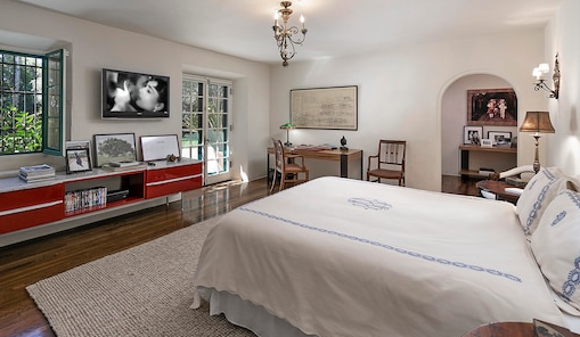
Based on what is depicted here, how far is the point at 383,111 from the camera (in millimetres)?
5611

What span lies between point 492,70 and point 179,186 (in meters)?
4.71

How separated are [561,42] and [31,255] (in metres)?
5.62

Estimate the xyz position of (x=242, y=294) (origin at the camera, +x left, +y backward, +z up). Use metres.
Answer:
(0.28, -1.88, -0.74)

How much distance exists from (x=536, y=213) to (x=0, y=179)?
4.61m

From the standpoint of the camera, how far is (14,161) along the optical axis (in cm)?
355

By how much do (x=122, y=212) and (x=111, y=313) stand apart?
2465 millimetres

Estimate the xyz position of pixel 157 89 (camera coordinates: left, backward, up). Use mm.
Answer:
(1863, -4588, 1114)

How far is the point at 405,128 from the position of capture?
5.41 metres

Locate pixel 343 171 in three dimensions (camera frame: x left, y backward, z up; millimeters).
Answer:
(-908, -5494, -51)

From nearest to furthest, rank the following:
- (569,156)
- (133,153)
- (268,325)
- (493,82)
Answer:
(268,325), (569,156), (133,153), (493,82)

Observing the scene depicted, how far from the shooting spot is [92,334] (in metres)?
1.94

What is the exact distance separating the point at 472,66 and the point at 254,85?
3.83 m

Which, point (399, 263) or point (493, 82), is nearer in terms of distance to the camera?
point (399, 263)

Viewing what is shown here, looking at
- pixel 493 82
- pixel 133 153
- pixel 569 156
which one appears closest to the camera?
pixel 569 156

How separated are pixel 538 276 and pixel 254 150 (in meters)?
5.69

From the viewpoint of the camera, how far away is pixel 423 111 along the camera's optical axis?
17.1 ft

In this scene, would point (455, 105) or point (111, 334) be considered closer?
point (111, 334)

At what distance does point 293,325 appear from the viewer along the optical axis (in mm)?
1636

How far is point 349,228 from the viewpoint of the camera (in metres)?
1.94

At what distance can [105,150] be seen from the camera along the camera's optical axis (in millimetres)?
4122

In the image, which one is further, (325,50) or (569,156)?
(325,50)

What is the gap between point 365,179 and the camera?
233 inches
